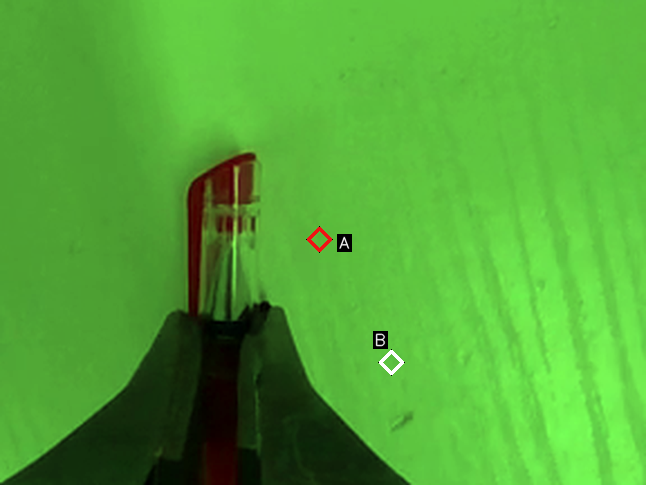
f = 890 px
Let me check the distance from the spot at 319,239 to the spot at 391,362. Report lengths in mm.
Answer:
about 24 mm
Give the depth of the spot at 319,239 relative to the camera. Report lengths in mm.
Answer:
about 152 mm
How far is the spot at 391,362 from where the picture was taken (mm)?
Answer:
about 154 mm
